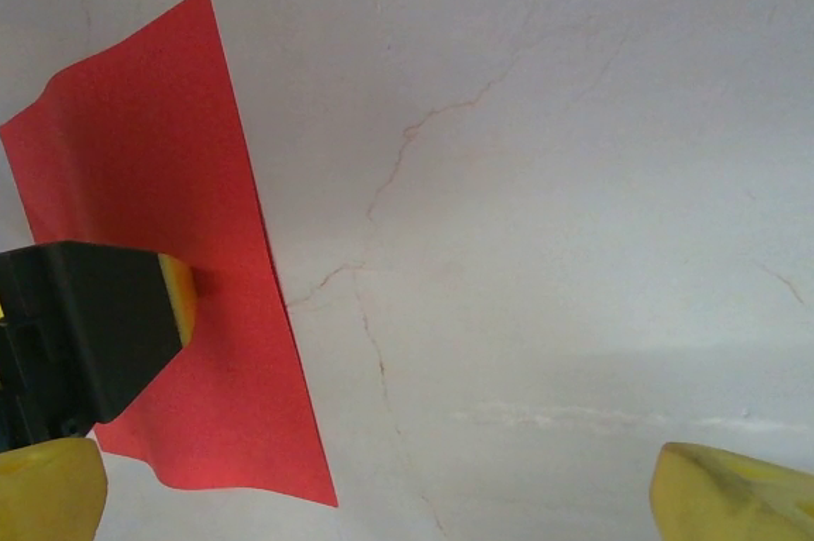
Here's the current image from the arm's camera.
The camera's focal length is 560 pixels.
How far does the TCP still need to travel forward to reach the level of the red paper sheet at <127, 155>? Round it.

0.17 m

